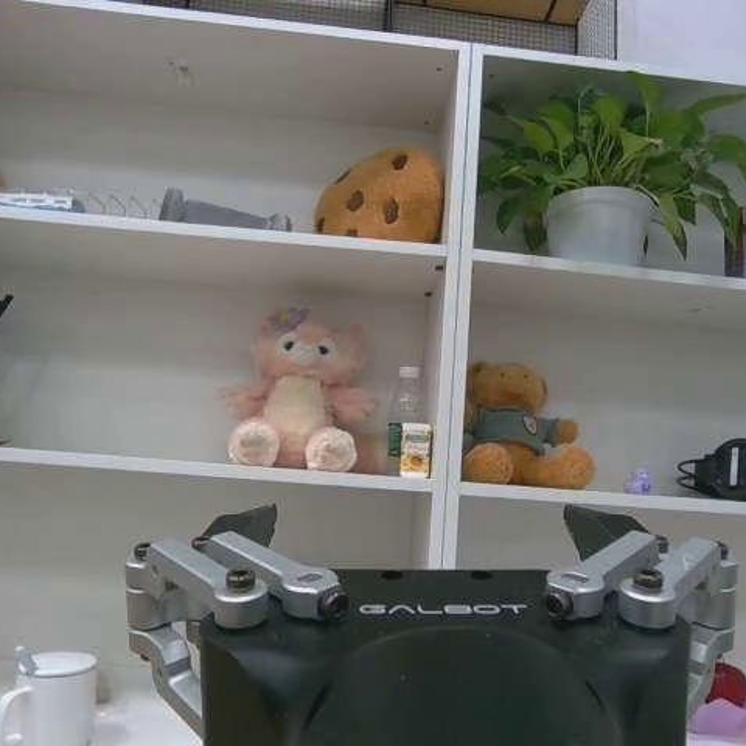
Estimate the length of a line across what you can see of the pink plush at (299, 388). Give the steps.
Physical size: about 19.5 cm
Edge pixels: (248, 385), (369, 393)
Size in the image = sqrt((369 - 248)^2 + (393 - 385)^2) = 121 px
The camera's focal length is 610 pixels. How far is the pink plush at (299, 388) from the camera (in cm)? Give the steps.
Depth = focal length * physical size / size in the image = 610 * 19.5 / 121 = 98.3 cm
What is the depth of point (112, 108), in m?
1.142
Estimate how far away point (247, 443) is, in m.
0.853
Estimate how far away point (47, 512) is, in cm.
102.6
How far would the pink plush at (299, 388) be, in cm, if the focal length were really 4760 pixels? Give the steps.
Depth = focal length * physical size / size in the image = 4760 * 19.5 / 121 = 767.1 cm
